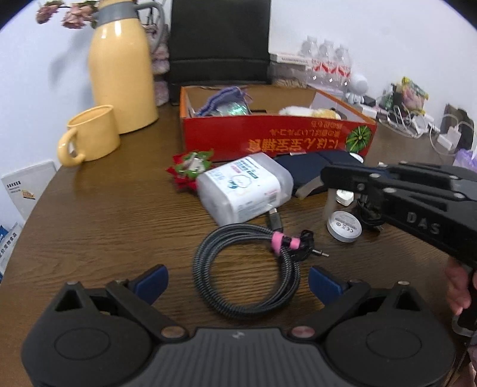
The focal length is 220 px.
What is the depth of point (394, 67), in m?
0.572
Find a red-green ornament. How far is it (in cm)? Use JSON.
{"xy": [191, 166], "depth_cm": 24.9}
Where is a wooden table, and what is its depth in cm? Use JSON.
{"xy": [104, 226], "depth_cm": 22.2}
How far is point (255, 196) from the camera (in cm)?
20.6
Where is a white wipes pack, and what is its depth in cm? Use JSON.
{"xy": [244, 187], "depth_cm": 20.5}
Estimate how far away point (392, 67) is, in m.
0.571
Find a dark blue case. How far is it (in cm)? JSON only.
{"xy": [310, 169], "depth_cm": 26.4}
